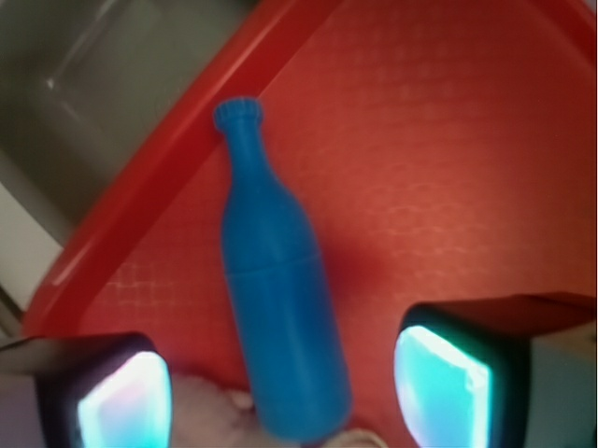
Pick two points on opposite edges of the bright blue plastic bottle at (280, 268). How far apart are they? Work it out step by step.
True span ≈ 3.5 cm
Edges: (227, 281), (321, 259)
Span in pixels = √((321 - 227)² + (281 - 259)²) = 97 px
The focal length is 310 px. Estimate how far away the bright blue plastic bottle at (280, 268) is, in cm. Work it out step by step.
Distance from the camera = focal length × true span / span in pixels = 310 × 3.5 / 97 = 11.2 cm
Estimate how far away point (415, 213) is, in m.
0.13
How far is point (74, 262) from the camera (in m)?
0.13
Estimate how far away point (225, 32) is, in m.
0.14
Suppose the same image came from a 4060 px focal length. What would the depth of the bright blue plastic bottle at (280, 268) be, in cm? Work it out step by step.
Distance from the camera = focal length × true span / span in pixels = 4060 × 3.5 / 97 = 146.5 cm
